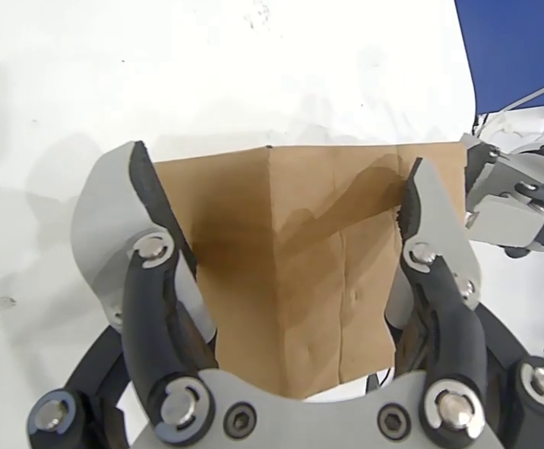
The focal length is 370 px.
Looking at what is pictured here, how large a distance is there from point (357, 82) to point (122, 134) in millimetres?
204

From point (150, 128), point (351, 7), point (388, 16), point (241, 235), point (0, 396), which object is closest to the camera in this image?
point (241, 235)

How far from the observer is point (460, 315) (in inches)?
2.95

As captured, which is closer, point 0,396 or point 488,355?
point 488,355

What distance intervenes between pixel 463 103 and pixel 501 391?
51.3 centimetres

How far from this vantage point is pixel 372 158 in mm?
122

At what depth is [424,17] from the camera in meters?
0.382

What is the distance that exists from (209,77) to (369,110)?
0.166 metres

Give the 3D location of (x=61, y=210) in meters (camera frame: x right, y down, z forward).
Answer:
(-0.080, -0.006, 0.148)

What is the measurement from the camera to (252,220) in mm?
113

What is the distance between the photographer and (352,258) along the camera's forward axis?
0.125 m

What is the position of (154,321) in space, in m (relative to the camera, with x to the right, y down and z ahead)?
(-0.022, 0.018, 0.076)

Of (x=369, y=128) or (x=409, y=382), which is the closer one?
(x=409, y=382)

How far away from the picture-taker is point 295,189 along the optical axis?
4.46 inches

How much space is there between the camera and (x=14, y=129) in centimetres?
13.5

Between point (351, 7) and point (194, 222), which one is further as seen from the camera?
point (351, 7)

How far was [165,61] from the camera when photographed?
0.172 m

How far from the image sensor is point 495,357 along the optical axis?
79mm

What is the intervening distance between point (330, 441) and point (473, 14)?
1.174 meters

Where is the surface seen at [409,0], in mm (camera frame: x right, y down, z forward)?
(150, -247, 355)

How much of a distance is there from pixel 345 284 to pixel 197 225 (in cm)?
5.4

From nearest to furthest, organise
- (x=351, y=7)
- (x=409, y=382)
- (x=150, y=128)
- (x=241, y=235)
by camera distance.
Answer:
(x=409, y=382) → (x=241, y=235) → (x=150, y=128) → (x=351, y=7)

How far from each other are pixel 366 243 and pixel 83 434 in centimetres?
9.1
